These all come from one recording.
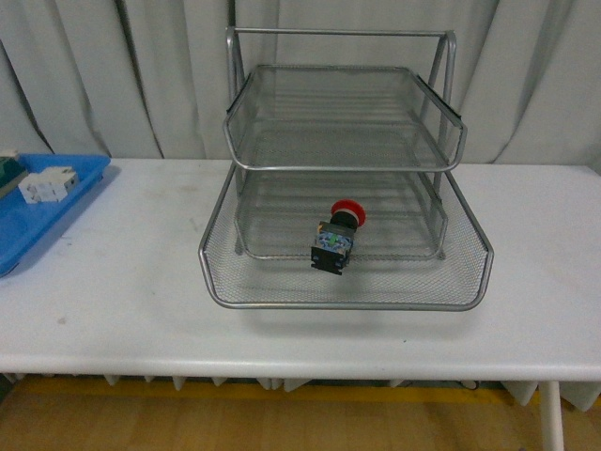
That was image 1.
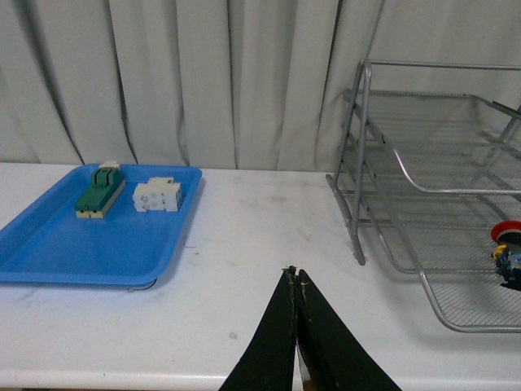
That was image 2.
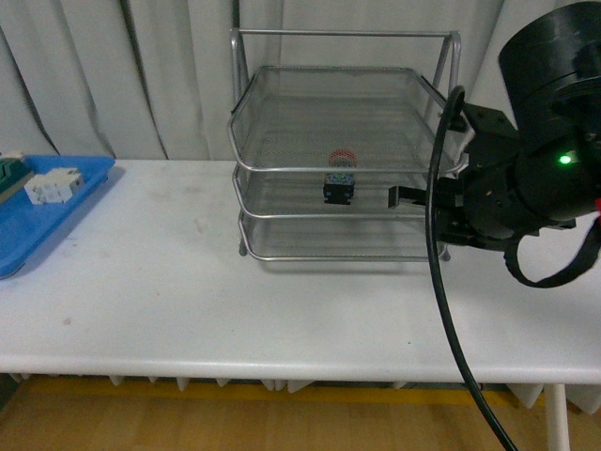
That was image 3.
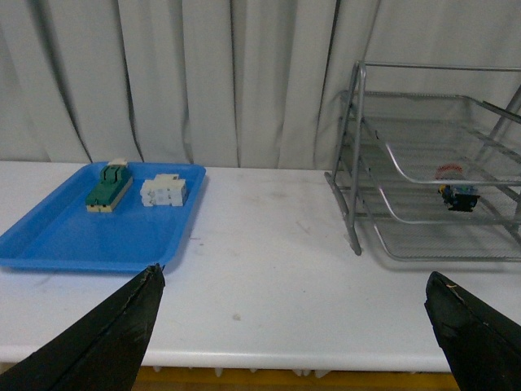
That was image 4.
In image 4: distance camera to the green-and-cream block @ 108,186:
62.8 centimeters
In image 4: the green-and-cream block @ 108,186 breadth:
5.4 centimeters
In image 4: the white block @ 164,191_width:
8.3 centimeters
